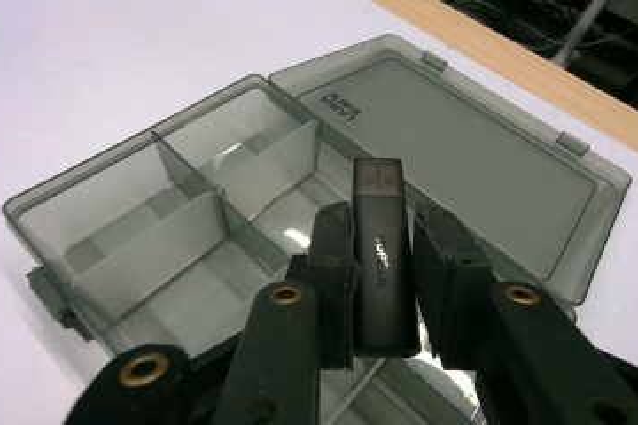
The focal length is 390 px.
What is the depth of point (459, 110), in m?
0.272
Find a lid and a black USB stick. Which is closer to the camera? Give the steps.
Lid: pixel (511, 172), depth ≈ 24.6 cm
Black USB stick: pixel (385, 323), depth ≈ 8.4 cm
Compare the depths: 8.4 < 24.6
Answer: black USB stick
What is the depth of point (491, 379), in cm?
6.7
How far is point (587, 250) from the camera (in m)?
0.216
